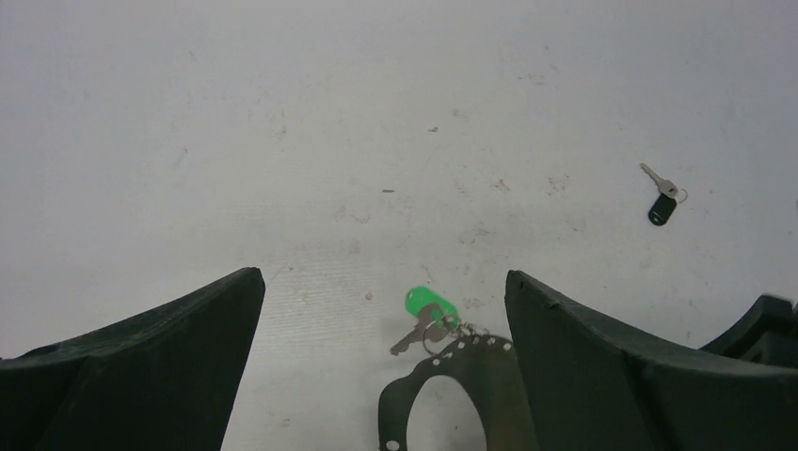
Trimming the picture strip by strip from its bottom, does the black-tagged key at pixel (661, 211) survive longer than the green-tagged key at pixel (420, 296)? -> yes
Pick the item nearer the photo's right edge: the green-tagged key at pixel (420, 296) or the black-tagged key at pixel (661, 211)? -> the black-tagged key
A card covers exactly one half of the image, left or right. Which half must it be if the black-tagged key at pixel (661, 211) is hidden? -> right
